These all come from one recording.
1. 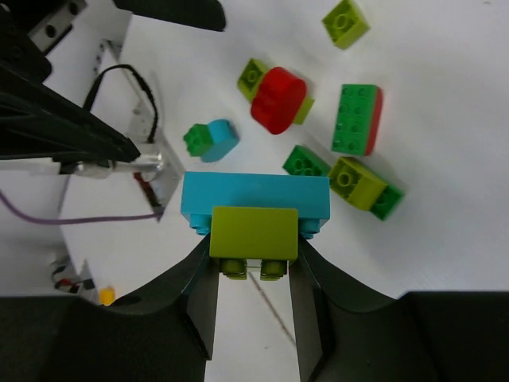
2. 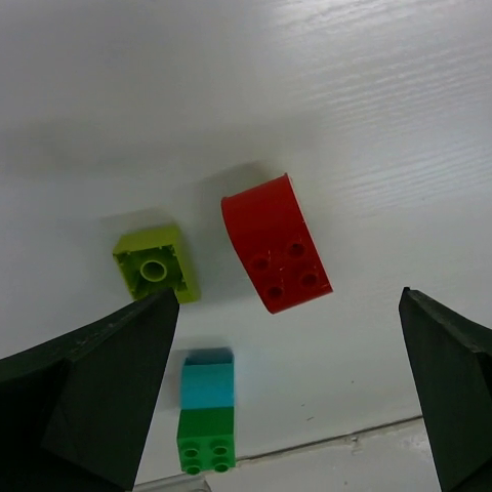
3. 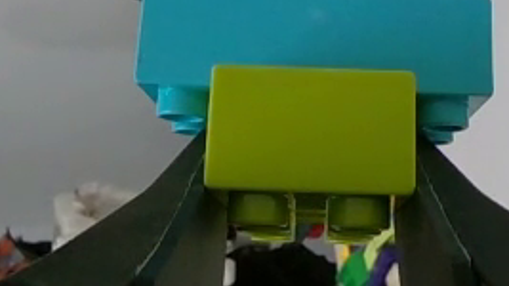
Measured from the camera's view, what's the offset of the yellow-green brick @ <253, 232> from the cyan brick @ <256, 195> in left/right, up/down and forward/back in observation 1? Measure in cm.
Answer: 0.1 cm left, 1.4 cm down, 1.9 cm back
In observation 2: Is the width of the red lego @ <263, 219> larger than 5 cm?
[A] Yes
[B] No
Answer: B
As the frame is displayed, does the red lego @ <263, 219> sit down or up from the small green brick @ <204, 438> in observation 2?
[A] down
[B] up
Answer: B
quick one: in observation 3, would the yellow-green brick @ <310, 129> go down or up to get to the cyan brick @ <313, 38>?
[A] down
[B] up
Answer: B
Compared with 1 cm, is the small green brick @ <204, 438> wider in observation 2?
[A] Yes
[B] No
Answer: A
